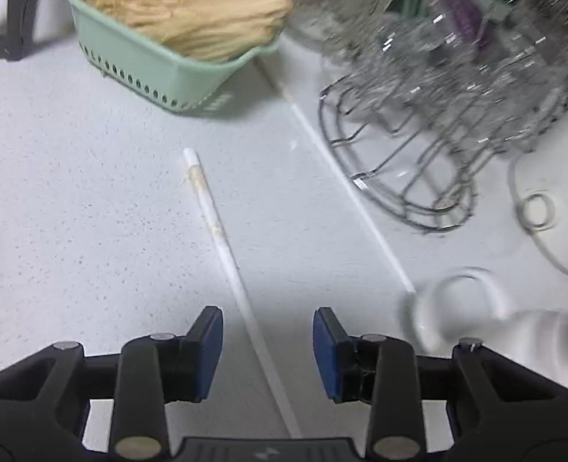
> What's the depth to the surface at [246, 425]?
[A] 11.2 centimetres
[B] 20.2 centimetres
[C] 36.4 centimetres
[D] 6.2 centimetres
B
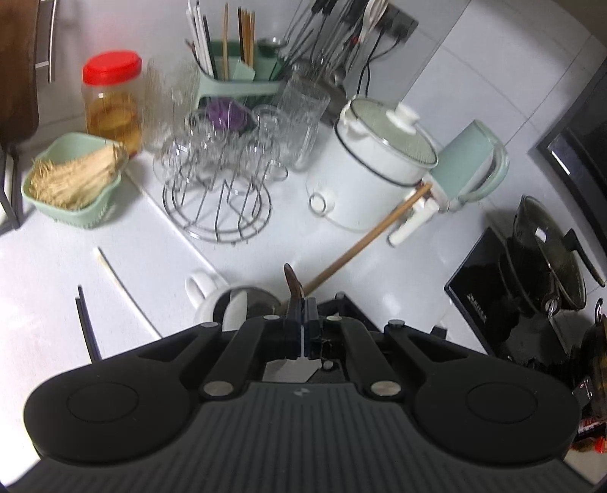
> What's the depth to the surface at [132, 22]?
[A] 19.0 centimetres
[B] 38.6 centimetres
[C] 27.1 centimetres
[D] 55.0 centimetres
C
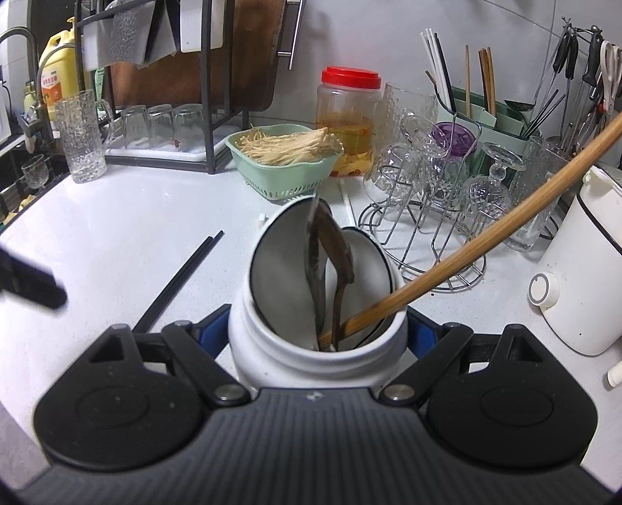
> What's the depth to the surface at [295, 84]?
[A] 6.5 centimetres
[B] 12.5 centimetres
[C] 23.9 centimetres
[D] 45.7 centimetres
D
